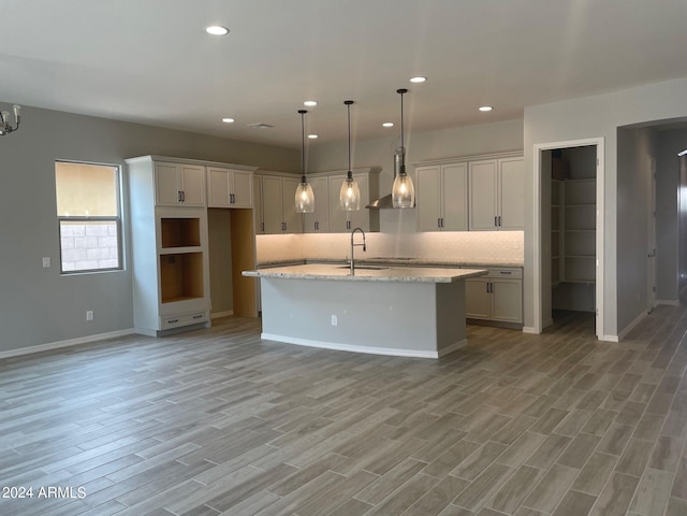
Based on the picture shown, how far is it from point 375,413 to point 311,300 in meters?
2.49

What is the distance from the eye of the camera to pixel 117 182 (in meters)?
7.16

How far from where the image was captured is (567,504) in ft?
8.76

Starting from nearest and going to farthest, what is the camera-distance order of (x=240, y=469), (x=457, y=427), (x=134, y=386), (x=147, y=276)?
1. (x=240, y=469)
2. (x=457, y=427)
3. (x=134, y=386)
4. (x=147, y=276)

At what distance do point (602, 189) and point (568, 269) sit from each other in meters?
2.51

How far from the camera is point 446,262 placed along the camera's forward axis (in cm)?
754

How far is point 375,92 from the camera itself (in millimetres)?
5797

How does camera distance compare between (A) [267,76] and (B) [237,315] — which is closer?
(A) [267,76]

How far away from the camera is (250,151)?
8.95 m

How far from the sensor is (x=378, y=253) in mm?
8930

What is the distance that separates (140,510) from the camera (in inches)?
106

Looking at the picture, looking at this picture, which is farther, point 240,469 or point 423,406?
point 423,406

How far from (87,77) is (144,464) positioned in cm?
372

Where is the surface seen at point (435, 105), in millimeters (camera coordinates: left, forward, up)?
(-1119, 6449, 1852)

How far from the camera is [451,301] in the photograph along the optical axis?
5828mm

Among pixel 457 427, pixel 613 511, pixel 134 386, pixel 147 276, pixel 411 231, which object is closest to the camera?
pixel 613 511

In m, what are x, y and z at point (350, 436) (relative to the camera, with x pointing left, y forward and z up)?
(-0.05, 3.59, -1.21)

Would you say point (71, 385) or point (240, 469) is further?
point (71, 385)

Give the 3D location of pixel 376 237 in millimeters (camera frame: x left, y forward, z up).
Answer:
(-554, 8945, 354)

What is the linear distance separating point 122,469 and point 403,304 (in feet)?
10.8

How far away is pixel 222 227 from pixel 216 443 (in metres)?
5.59

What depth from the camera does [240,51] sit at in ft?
14.3

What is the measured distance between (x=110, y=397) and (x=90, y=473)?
60.2 inches
